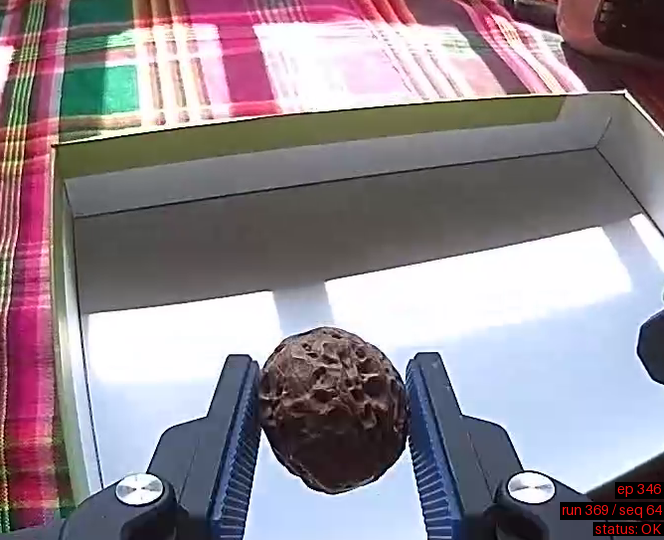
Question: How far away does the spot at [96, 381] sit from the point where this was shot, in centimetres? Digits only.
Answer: 17.0

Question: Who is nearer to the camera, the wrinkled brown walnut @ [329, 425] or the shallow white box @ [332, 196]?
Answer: wrinkled brown walnut

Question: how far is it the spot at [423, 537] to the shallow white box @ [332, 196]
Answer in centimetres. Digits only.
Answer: 12.7

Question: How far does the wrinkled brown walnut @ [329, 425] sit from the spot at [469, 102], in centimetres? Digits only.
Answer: 16.2

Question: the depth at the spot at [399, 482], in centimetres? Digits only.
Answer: 16.6

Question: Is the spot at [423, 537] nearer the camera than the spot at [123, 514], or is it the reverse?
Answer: spot at [123, 514]

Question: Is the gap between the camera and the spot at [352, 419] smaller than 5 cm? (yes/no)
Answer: No.

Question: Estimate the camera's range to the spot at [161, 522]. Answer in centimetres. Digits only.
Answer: 7.6

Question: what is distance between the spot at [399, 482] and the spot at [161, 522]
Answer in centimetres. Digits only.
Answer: 10.3

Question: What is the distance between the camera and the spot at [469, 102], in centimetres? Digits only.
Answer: 22.6

